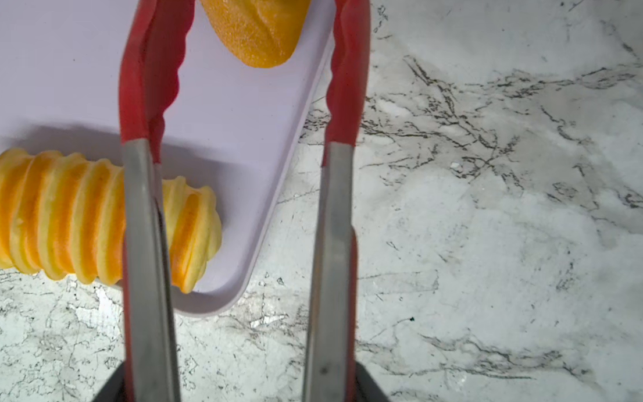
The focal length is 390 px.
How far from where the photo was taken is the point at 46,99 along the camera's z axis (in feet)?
0.682

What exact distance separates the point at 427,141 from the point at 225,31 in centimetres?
13.1

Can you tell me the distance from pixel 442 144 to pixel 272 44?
0.117 meters

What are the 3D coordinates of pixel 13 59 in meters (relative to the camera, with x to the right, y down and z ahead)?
(-0.187, -0.081, 0.200)

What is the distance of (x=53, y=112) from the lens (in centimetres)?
21.0

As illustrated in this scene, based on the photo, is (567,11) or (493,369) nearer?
(567,11)

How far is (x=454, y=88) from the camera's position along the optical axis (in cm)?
23.8

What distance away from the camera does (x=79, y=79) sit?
0.208 meters

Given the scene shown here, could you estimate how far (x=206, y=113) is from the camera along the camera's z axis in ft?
0.727

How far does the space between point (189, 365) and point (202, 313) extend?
49 millimetres

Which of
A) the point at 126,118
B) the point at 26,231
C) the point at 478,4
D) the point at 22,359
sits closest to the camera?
the point at 126,118

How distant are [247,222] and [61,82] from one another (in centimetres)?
14.0

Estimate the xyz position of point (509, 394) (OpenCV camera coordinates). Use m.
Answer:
(0.113, 0.111, 0.287)

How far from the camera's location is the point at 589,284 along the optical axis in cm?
27.4

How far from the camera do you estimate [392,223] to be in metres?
0.253

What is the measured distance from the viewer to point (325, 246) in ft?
0.286

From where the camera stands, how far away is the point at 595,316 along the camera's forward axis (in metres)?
0.279

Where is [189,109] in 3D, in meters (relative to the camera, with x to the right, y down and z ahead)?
(-0.079, -0.052, 0.220)

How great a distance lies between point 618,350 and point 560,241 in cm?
7.5

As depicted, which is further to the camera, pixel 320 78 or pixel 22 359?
pixel 22 359

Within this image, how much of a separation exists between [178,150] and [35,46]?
0.105 meters

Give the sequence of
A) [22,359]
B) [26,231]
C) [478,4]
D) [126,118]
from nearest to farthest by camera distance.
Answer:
1. [126,118]
2. [26,231]
3. [478,4]
4. [22,359]

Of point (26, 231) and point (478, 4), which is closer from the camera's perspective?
point (26, 231)
